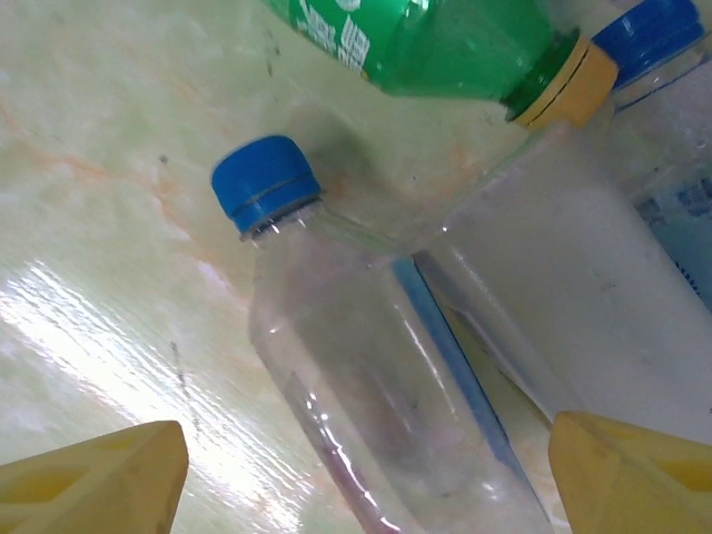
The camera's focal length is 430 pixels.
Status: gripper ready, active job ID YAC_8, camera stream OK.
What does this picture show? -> It shows a close-up view of several plastic bottles, some clear and one green, on a pale marbled surface, with yellow gripper fingers at the lower corners.
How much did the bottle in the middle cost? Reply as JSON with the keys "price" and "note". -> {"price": null, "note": "The price can't be told from the photo."}
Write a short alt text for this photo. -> Plastic bottles lying on a shiny, marbled surface between two yellow gripper fingers.
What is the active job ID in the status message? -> YAC_8
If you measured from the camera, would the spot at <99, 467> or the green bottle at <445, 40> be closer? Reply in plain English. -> The spot at <99, 467> sits closer.
